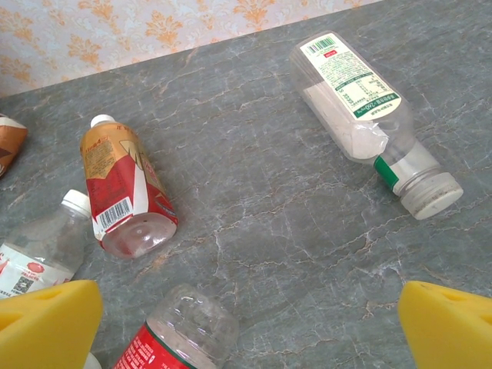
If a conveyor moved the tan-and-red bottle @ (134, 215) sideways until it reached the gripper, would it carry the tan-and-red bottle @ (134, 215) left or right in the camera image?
right
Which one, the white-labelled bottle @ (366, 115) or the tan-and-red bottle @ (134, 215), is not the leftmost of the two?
the white-labelled bottle
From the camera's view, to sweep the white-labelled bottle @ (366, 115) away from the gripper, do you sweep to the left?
no
